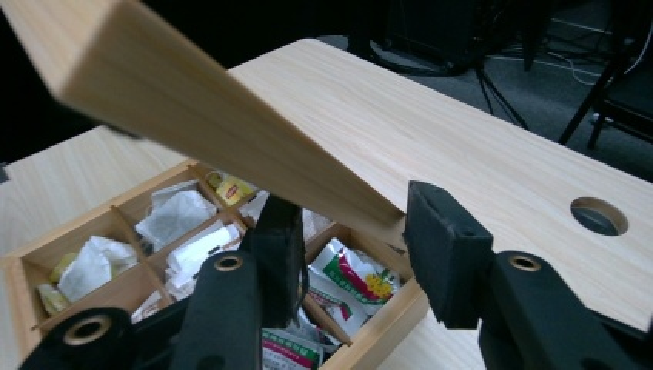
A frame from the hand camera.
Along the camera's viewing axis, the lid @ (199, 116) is 4.6 cm out.
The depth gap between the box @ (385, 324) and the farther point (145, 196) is 8.8 cm.
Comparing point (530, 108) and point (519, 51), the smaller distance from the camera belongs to point (530, 108).
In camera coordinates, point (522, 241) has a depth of 31.9 cm.
